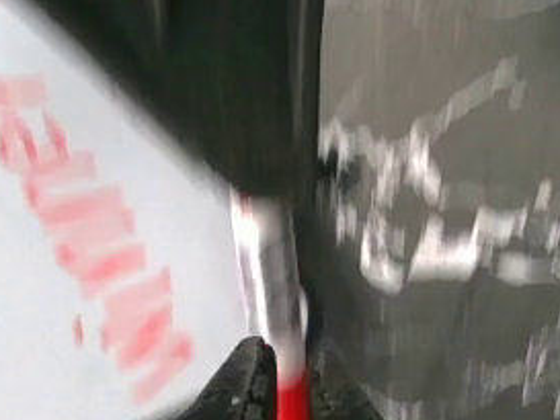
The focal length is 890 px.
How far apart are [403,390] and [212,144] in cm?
21.7

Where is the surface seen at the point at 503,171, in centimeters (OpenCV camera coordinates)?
(7.6, -1.3, 30.1)

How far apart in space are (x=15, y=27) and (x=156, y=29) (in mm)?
225

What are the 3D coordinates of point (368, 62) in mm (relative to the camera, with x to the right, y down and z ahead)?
(33, -54, 327)

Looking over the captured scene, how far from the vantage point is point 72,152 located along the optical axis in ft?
1.047

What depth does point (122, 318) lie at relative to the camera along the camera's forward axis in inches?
11.86

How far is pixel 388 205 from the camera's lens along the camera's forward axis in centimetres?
32.6

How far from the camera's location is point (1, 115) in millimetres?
318

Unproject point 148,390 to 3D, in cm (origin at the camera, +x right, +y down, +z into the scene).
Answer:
(-4.4, 6.0, 29.5)

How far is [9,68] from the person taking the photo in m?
0.325

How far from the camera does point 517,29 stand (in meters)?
0.295

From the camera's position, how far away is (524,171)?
0.297 metres

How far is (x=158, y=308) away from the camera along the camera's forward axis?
306mm

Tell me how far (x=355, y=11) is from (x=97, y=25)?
0.217 meters

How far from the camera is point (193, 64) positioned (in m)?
0.130

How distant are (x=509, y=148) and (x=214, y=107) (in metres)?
0.188
